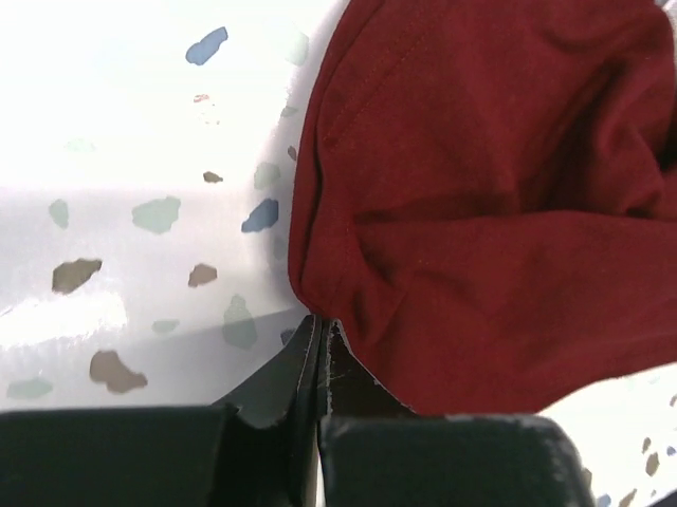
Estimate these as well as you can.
Question: Tell me the distance between pixel (171, 85) and pixel (61, 233). (in inches)
Answer: 2.3 inches

Question: Does pixel (415, 202) fall at a range of less than 13 inches from the camera? Answer yes or no.
Answer: Yes

Question: Estimate, in the real 3D scene, the distance from pixel (497, 266) to pixel (96, 368). (in inches)
Answer: 6.1 inches

Question: What's the z-distance of pixel (299, 373) from the camera? (in inches)
Answer: 3.6 inches

Question: the depth at pixel (497, 266)? (in inches)
Answer: 6.9 inches

